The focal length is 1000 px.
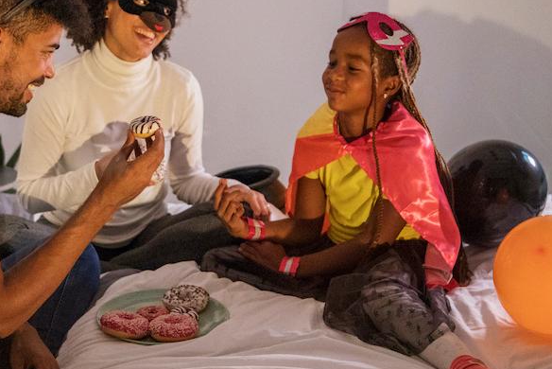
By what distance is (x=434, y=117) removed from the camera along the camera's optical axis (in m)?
4.36

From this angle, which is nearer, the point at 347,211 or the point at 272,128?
the point at 347,211

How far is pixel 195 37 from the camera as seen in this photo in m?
4.29

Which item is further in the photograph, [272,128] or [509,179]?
[272,128]

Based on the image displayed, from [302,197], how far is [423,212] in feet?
1.07

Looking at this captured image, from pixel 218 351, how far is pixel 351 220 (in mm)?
577

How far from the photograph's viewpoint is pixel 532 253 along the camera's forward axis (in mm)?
2242

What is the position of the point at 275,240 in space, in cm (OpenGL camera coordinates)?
(0, -15, -263)

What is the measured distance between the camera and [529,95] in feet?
14.1

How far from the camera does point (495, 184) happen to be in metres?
2.67

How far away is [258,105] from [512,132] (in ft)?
3.53

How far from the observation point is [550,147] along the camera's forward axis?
433cm

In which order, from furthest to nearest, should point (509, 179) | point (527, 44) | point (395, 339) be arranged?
point (527, 44) → point (509, 179) → point (395, 339)

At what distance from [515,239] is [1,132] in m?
2.68

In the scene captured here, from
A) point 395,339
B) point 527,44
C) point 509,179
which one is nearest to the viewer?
point 395,339

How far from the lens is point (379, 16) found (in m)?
2.49

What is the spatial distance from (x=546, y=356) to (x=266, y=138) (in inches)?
94.4

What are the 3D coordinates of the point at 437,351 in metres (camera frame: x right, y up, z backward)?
(0.34, -0.35, -2.16)

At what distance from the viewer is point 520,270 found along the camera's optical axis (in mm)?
2230

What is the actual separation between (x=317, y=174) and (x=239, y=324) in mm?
483

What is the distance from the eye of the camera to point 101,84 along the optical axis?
9.21ft

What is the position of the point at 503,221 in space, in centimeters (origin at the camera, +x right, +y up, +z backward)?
(59, -10, -271)
